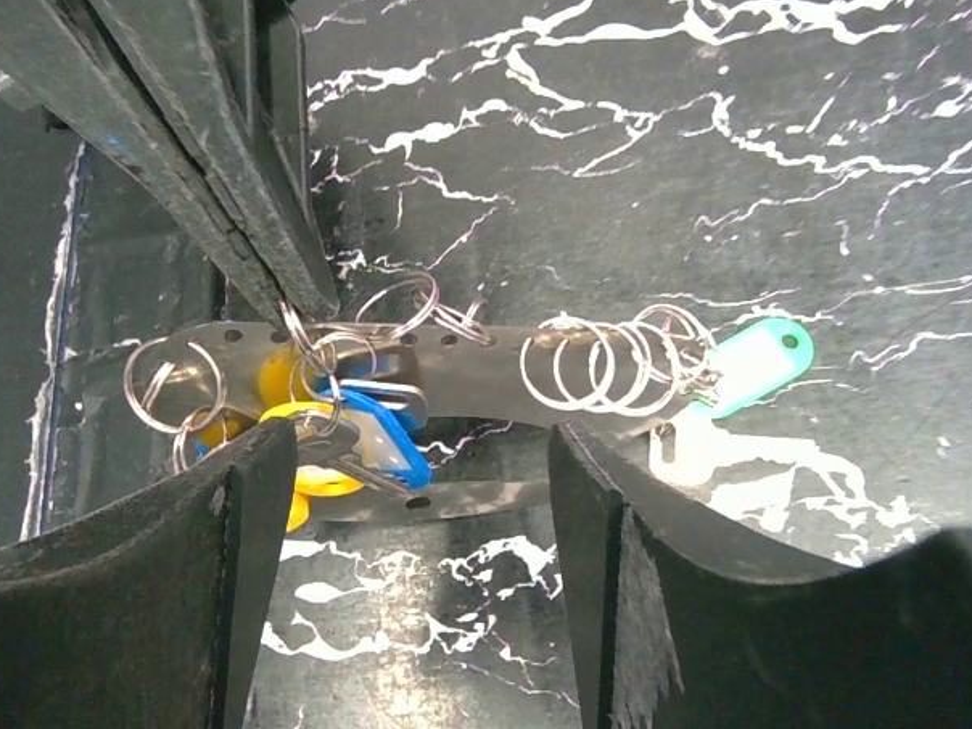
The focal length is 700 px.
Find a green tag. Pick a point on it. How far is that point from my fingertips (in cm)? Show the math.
Where the fingertips would meet: pixel (418, 432), depth ≈ 14.9 cm
Green tag: pixel (763, 358), depth ≈ 23.6 cm
Ahead = object depth - fingertip depth = 23.6 - 14.9 = 8.7 cm
Right of the fingertips ≈ 11.2 cm
Down from the fingertips ≈ -1.5 cm
Straight-line distance = sqrt(ahead^2 + right^2 + down^2) = sqrt(8.7^2 + 11.2^2 + (-1.5)^2) = 14.3 cm
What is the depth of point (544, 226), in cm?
26.6
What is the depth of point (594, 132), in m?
0.277
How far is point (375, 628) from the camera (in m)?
0.228
